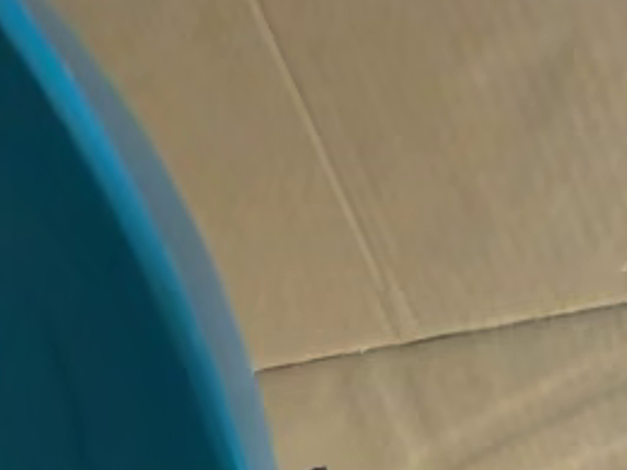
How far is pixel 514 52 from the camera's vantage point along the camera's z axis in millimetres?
271

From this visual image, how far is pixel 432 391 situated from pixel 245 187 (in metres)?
0.117

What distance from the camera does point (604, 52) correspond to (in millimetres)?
259

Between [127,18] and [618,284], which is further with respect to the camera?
[127,18]

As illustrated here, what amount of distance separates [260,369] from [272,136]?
0.376 ft

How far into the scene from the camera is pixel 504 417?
12.92 inches

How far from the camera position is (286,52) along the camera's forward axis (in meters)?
0.304

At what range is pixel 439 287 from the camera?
1.042ft

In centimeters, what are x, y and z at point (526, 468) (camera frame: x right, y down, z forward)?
(8.8, 9.8, 33.3)

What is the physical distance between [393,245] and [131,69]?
0.134m

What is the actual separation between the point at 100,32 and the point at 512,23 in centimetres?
17.1

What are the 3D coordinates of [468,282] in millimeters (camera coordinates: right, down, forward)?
(60, 19, 311)

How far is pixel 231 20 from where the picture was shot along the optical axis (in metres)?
0.308

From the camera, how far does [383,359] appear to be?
342 mm

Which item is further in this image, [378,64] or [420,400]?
[420,400]

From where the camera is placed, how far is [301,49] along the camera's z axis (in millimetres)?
301

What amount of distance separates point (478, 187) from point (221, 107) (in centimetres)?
10.9

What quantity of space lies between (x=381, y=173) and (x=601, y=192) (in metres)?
0.079

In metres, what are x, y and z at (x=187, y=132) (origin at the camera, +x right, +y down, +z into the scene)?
(-0.055, -0.044, 0.336)

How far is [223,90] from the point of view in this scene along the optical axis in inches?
12.64
